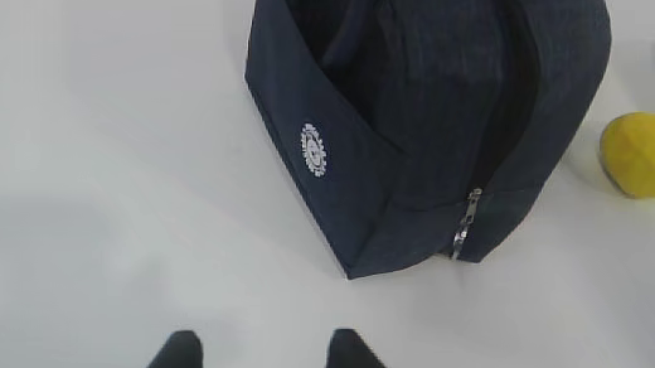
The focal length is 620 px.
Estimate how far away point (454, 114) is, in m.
0.27
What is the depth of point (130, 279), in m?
0.36
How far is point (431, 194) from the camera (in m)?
0.31
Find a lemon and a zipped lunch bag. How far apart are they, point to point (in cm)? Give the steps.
Lemon: at (630, 155), depth ≈ 40.8 cm
Zipped lunch bag: at (416, 81), depth ≈ 25.9 cm
Difference across the image ≈ 17.9 cm
Depth difference = 40.8 - 25.9 = 14.9 cm
Straight-line distance = √(difference across the image² + depth difference²) = √(17.9² + 14.9²) = 23.3 cm
